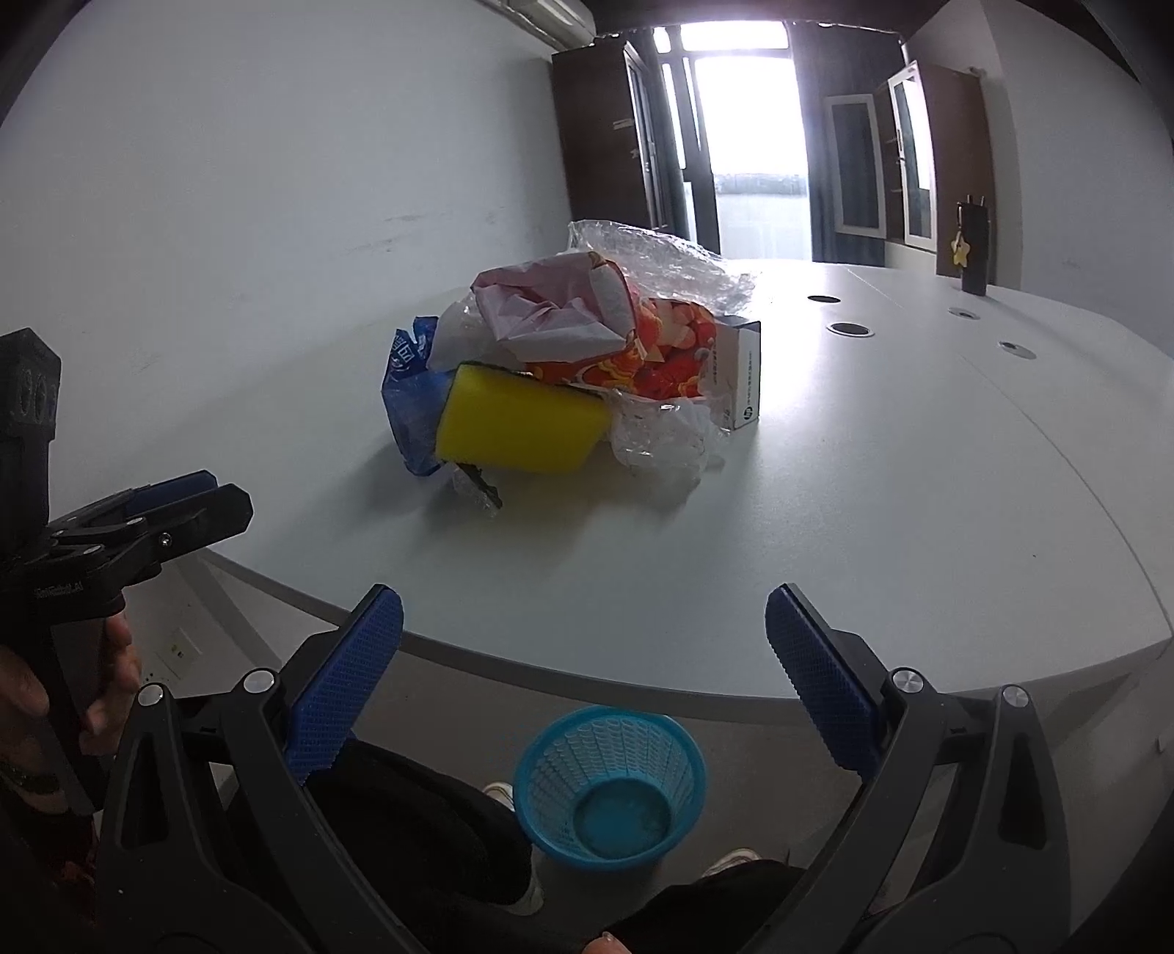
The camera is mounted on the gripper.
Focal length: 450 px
how long the sponge at <499, 419> in real life
[mm] About 91 mm.
